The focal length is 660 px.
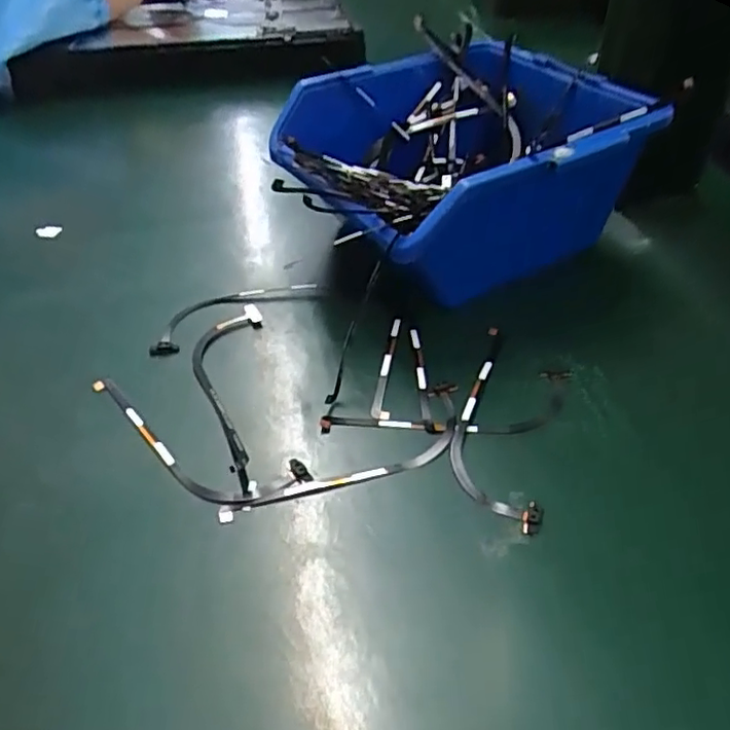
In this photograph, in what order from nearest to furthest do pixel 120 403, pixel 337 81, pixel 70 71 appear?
pixel 120 403
pixel 337 81
pixel 70 71

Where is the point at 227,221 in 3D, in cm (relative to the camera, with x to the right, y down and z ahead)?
(-6.5, -6.8, 31.1)

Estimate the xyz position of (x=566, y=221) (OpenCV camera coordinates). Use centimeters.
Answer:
(7.7, -5.5, 25.1)

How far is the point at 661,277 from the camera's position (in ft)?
0.928

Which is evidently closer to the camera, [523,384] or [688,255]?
[523,384]

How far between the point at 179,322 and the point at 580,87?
189 mm

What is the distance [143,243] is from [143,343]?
3.32 inches

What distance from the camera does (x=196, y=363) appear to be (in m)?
0.238

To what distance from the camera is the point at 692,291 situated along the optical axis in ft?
0.950

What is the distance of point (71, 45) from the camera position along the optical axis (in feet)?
1.490

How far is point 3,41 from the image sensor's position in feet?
1.385

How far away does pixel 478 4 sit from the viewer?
2.241ft

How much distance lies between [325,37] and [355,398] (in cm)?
33.9

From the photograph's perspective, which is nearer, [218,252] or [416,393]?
[416,393]

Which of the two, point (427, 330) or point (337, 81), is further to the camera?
point (337, 81)

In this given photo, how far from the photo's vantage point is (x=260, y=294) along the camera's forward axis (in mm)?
272

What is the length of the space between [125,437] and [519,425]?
0.127 m

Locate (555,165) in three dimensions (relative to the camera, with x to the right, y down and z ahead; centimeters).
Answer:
(6.4, -6.7, 22.0)

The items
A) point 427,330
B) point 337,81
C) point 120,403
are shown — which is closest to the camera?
point 120,403

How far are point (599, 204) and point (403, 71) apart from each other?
10.9 centimetres

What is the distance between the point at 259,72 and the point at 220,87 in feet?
0.098

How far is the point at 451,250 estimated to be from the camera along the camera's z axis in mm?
230

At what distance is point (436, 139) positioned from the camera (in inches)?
12.02
